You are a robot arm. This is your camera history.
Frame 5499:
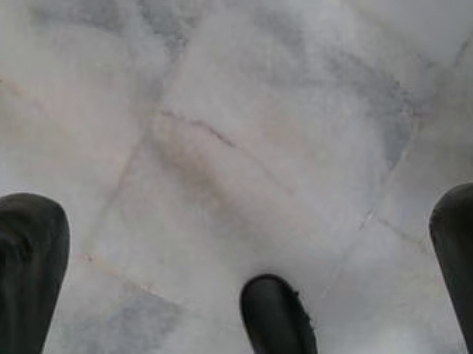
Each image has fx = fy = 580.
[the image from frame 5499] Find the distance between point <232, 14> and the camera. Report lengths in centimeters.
67.3 centimetres.
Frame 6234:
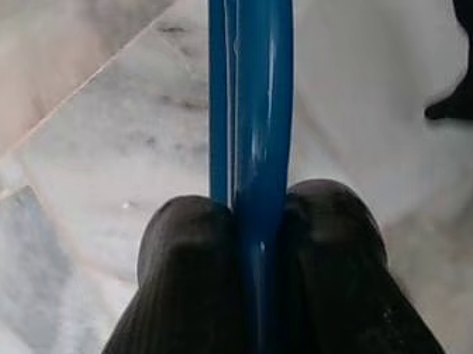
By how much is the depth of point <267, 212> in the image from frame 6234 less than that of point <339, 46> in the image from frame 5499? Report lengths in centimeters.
58.9 centimetres.
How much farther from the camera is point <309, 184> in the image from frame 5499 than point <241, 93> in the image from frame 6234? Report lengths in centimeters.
58.1 centimetres.
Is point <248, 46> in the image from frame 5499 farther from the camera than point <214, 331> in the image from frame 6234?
Yes.
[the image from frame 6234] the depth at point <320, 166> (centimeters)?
64.7 centimetres.
